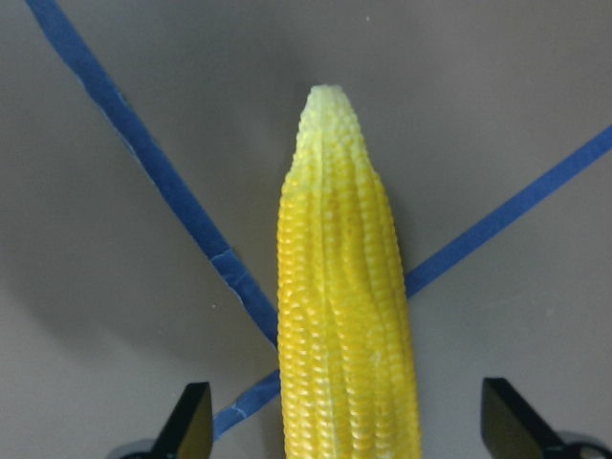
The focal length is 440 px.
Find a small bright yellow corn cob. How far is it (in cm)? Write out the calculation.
Pixel: (345, 348)
Endpoints: (278, 279), (402, 269)
Size in the image = √((402 - 278)² + (279 - 269)²) = 124 px
True size ≈ 4.7 cm
Depth = focal length · true size / size in the image = 440 · 4.7 / 124 = 16.7 cm
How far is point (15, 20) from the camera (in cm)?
15.9
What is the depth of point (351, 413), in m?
0.158
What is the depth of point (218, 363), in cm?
18.7
